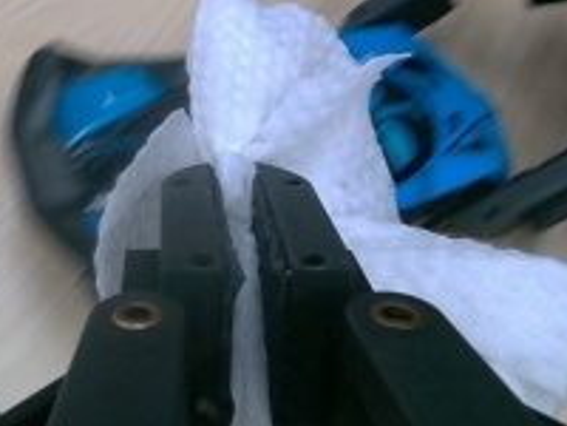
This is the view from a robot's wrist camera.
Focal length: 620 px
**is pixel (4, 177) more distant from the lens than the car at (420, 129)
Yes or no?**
No.

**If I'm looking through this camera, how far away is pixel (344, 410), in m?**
0.073m.

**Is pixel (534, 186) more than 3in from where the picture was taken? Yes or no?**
Yes.

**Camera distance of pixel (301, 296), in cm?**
7.1cm.

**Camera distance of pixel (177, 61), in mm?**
164mm.

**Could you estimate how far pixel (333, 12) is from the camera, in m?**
0.236m.

